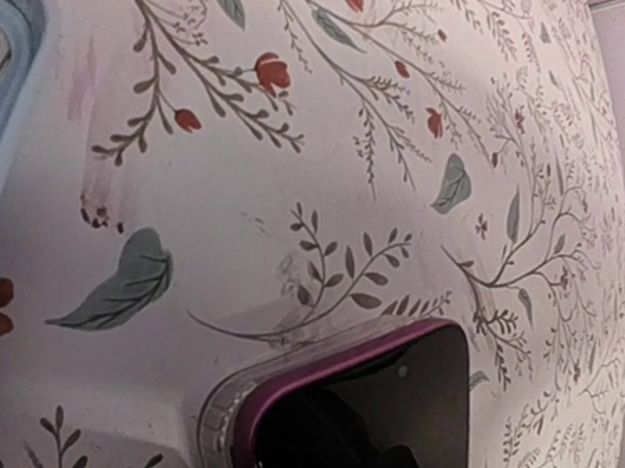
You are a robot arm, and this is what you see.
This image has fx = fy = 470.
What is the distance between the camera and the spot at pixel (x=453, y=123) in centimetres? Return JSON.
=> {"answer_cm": 18.3}
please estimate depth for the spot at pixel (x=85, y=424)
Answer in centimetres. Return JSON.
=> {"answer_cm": 7.7}
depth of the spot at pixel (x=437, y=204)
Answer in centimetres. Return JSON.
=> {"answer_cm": 16.6}
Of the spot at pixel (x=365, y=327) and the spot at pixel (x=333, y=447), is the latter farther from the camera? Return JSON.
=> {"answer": false}
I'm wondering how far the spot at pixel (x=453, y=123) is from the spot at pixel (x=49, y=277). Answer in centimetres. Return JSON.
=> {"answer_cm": 15.8}
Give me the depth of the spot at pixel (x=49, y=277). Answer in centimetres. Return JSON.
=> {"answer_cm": 7.6}
